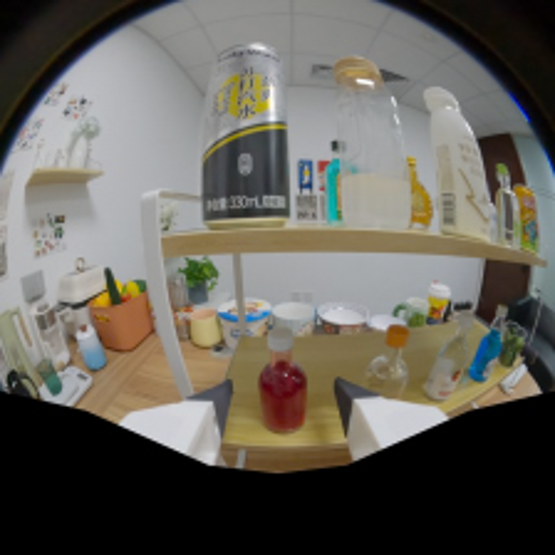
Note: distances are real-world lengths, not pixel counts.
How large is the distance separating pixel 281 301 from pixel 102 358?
1740mm

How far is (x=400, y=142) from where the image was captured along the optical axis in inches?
3.92

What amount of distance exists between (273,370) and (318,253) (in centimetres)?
186.5

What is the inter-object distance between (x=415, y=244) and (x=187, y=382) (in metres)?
0.16

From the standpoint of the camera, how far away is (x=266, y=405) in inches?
5.64

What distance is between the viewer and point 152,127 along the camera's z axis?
3.104 ft

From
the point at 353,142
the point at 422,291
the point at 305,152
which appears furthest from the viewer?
the point at 422,291

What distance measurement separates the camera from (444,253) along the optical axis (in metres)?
0.10

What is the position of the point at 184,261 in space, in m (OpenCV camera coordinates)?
(-0.597, -0.114, 1.299)

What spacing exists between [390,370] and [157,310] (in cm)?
16.4

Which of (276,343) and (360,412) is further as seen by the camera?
(276,343)

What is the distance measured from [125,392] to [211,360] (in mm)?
248

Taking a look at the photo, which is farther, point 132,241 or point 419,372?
point 132,241

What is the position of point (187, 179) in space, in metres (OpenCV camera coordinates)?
(-0.776, -0.854, 1.602)

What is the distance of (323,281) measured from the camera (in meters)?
2.01

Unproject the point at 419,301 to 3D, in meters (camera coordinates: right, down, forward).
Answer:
(0.471, 0.073, 0.603)

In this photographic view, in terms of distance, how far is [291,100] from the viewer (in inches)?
61.69

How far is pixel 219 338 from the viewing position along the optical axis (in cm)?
58.4

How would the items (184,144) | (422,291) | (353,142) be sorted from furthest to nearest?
(422,291) → (184,144) → (353,142)

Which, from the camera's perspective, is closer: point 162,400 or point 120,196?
point 162,400

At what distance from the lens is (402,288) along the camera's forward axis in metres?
2.00

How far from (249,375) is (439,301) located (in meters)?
0.65

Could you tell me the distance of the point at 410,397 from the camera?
174 mm
